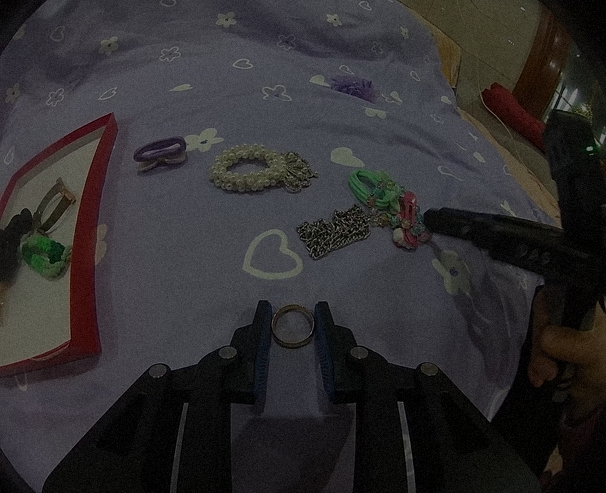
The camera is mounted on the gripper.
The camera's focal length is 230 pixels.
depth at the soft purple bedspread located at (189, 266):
13.4 cm
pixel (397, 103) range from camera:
35.1 cm
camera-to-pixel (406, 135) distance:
26.3 cm
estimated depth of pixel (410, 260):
15.4 cm
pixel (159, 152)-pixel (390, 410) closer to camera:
pixel (390, 410)
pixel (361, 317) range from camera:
12.5 cm
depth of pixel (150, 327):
10.8 cm
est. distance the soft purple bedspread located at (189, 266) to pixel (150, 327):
4.5 cm
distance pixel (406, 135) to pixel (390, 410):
31.7 cm
